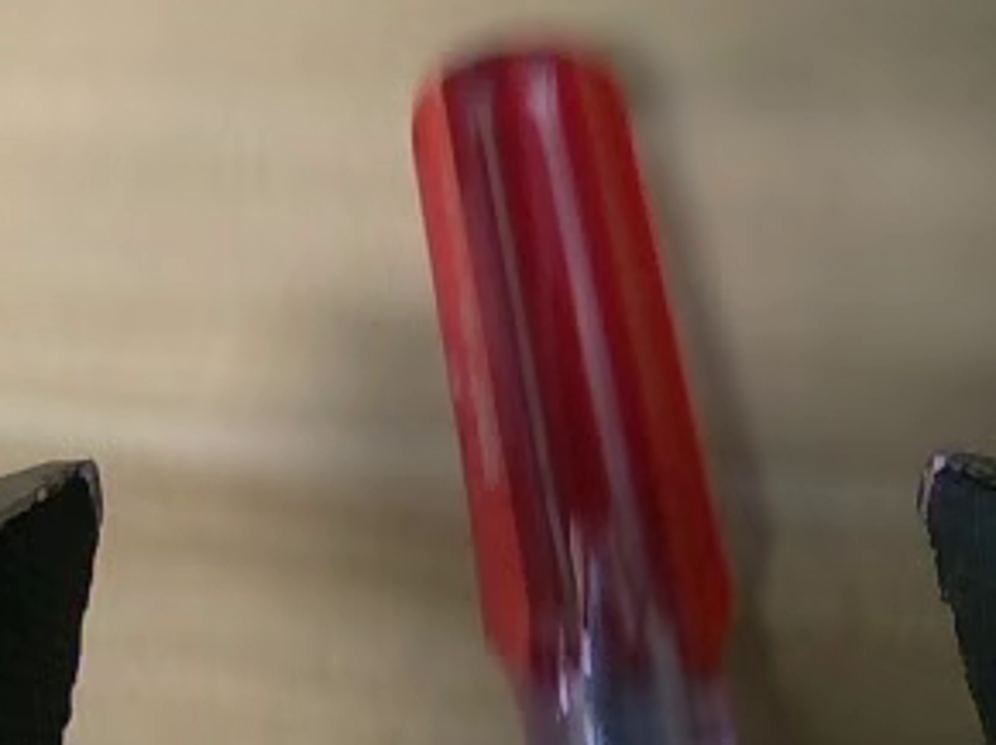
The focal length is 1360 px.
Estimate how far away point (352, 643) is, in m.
0.141
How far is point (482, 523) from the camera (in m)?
0.129
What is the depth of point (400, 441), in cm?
14.8
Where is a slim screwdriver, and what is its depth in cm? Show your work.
Position in the image: (571, 448)
Edges: (493, 647), (734, 607)
Apparent size = √((734 − 493)² + (647 − 607)²) = 244 px
Physical size ≈ 2.2 cm
Distance = focal length × physical size / apparent size = 1360 × 2.2 / 244 = 12.3 cm
